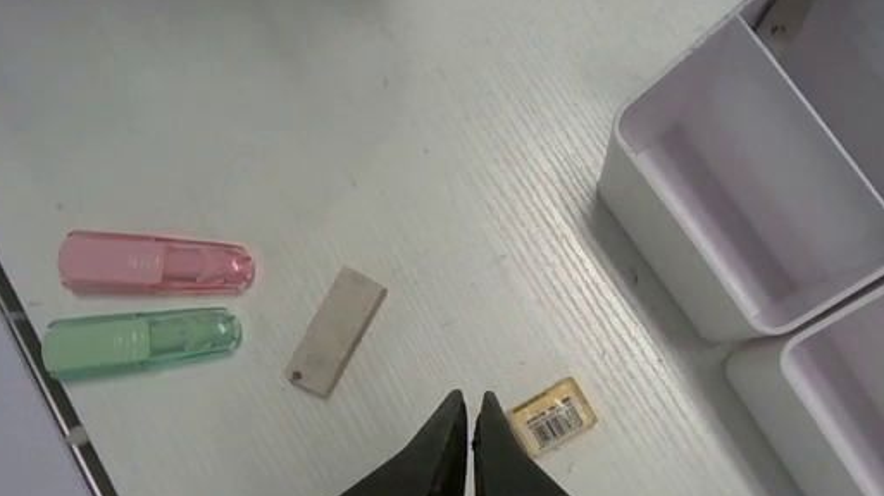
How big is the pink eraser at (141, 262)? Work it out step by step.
Real size ≈ 8.5 cm
Endpoints: (59, 262), (252, 262)
Apparent size = 252 − 59 = 193 px
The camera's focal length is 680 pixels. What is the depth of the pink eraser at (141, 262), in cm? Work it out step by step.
Depth = focal length × real size ÷ apparent size = 680 × 8.5 ÷ 193 = 29.9 cm
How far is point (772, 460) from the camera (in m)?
0.287
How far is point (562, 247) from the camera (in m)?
0.300
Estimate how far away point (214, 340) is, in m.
0.293
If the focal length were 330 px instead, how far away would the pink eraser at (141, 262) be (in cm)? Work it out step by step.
Depth = focal length × real size ÷ apparent size = 330 × 8.5 ÷ 193 = 14.5 cm
